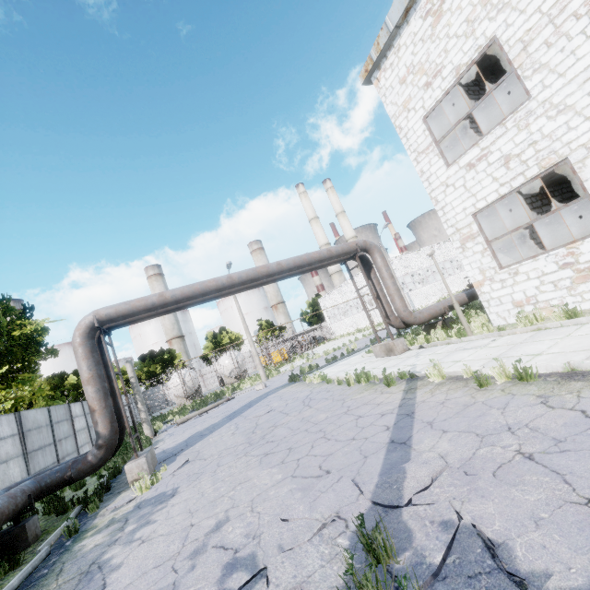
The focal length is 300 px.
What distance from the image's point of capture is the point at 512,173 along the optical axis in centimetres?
876

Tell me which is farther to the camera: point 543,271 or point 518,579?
point 543,271

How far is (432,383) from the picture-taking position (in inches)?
275

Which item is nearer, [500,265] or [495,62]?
[500,265]

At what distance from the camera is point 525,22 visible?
24.8 feet

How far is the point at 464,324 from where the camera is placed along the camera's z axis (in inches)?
405

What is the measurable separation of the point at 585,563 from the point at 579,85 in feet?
32.0

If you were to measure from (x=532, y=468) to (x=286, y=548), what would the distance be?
8.91 feet

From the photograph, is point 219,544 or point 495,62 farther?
point 495,62

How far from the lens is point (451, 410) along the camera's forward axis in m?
5.11

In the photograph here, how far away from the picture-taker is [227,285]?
35.8 feet

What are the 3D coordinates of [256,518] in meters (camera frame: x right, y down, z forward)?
(-0.53, 3.13, 4.12)

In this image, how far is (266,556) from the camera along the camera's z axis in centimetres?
321

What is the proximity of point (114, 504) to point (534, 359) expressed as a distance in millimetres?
9873

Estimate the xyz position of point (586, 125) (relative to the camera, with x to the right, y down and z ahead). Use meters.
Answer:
(7.03, -4.08, 7.11)

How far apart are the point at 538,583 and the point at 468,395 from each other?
382 cm

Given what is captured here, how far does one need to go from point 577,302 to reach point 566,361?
16.0 ft

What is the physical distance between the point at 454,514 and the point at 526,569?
2.07 feet

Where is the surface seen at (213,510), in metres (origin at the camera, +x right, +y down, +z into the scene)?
(-1.36, 3.58, 4.90)

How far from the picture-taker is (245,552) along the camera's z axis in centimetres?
342

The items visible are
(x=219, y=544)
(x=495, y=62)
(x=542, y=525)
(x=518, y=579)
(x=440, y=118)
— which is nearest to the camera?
(x=518, y=579)

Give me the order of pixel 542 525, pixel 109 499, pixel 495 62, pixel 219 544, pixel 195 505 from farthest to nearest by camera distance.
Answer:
pixel 495 62
pixel 109 499
pixel 195 505
pixel 219 544
pixel 542 525

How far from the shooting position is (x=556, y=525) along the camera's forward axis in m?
2.30
